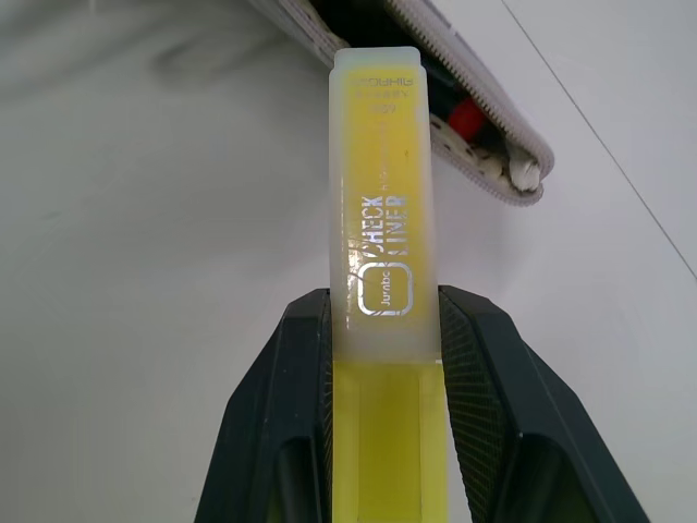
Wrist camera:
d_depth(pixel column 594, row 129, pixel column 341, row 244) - 18.1 centimetres
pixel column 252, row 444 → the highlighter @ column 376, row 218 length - 5.4 centimetres
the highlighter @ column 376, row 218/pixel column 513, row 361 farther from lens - the highlighter @ column 376, row 218
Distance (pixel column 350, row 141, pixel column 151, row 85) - 12.4 centimetres
